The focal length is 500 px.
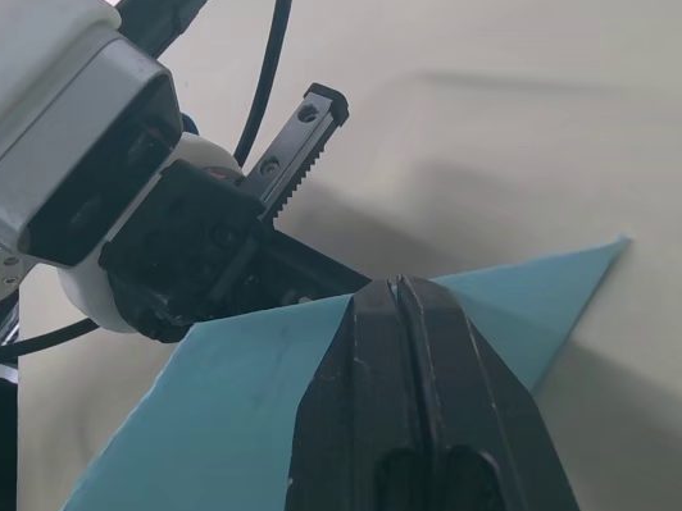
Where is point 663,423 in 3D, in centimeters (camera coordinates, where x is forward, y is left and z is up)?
(9.9, -6.5, -3.4)

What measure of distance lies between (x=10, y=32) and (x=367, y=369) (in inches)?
3.31

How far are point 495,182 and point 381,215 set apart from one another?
0.044 m

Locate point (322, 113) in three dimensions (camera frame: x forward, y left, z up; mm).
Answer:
(148, 5, 42)

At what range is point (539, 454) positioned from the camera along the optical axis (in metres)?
0.059

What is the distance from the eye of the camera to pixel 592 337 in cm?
11.4

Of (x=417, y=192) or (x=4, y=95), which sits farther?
(x=417, y=192)

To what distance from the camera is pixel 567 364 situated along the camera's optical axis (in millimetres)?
114

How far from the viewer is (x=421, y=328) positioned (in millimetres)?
72

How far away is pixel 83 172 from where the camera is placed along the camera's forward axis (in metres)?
0.093

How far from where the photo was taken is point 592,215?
13.1 centimetres

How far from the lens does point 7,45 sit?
0.283ft

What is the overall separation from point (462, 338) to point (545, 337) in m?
0.048

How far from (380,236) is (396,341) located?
0.374 ft

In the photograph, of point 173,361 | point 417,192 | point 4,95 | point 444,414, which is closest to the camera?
point 444,414

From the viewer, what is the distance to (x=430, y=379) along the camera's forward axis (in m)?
0.064

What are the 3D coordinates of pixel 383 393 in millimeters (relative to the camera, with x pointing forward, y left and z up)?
(64, -5, -17)

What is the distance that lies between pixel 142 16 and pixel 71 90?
0.043 meters

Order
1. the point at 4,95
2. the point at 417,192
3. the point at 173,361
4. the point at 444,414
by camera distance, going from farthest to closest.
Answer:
the point at 417,192, the point at 173,361, the point at 4,95, the point at 444,414

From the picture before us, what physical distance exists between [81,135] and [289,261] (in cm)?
6.2

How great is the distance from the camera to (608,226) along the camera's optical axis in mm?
126

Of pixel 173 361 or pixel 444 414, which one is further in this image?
pixel 173 361

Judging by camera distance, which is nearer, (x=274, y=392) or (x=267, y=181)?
(x=274, y=392)
